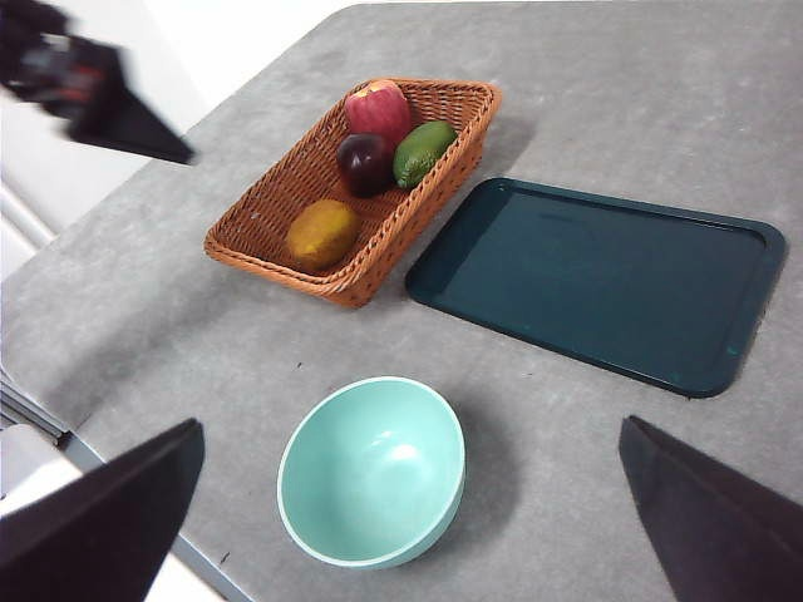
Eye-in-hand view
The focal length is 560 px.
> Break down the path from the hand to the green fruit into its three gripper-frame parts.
1.1 centimetres right, 0.9 centimetres up, 44.6 centimetres forward
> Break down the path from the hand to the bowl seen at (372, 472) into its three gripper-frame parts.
2.8 centimetres left, 17.9 centimetres down, 21.4 centimetres forward
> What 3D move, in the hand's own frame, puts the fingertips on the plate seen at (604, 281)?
15.0 centimetres right, 7.5 centimetres down, 31.4 centimetres forward
